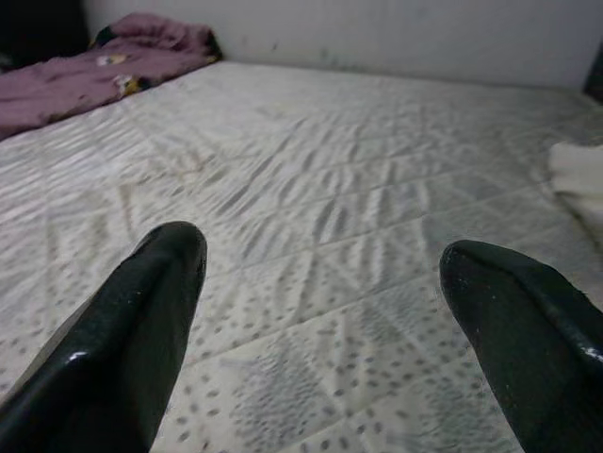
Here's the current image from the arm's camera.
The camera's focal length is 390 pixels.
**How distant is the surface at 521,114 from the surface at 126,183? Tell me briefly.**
Around 0.978m.

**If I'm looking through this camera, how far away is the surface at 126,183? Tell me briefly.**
Around 0.616m.

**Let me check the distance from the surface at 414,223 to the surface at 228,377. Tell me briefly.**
Just about 0.336m.

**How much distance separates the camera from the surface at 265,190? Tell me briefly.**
Its depth is about 0.606m.

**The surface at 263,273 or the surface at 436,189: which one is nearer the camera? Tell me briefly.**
The surface at 263,273, I think.

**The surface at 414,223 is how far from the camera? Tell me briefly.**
I'd say 0.539m.

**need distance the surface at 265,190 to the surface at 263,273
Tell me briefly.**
Looks like 0.202m.

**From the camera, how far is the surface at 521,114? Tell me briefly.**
I'd estimate 1.007m.

